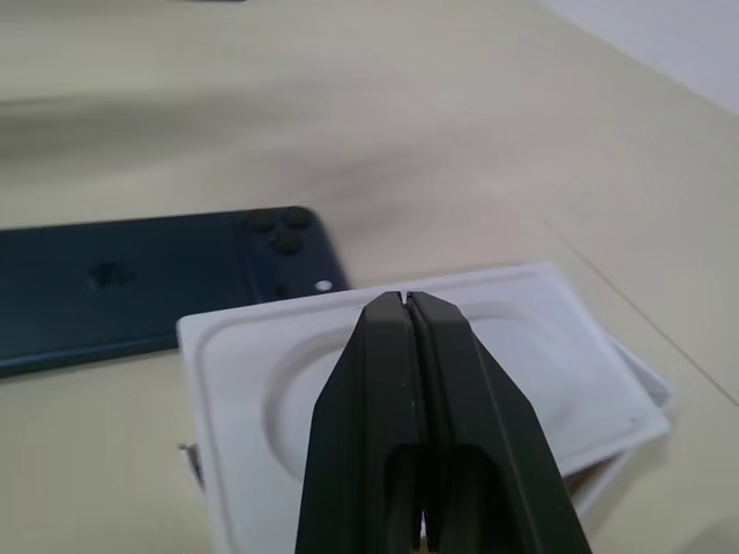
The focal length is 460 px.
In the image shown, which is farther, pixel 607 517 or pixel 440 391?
pixel 607 517

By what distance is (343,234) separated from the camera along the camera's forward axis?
0.243 metres

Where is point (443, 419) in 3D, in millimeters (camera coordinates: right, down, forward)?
(11, 19, 61)

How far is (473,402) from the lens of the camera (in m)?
0.062

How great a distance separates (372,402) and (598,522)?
0.139m

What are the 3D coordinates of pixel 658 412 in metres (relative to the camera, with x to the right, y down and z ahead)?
(0.114, 0.052, 0.173)

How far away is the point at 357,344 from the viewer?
73 mm

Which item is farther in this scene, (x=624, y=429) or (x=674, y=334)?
(x=674, y=334)

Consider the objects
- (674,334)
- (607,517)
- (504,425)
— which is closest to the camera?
(504,425)

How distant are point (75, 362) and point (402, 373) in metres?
0.152

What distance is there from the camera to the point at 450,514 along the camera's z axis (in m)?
0.062

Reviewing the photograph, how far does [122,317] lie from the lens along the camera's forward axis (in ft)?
0.586

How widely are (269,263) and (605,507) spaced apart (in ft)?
0.539

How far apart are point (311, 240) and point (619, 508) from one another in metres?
0.168

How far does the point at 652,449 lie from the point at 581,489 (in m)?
0.038

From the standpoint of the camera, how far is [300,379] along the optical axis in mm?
127

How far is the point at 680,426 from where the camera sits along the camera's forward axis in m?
0.183

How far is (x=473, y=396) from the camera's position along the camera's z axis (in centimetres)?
6.3

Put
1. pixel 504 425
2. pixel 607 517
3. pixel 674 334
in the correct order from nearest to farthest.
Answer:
pixel 504 425
pixel 607 517
pixel 674 334

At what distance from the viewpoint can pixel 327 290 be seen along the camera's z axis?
206mm

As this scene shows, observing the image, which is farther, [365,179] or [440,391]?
[365,179]

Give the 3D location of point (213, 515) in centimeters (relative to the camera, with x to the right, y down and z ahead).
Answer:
(-3.5, 5.6, 10.6)
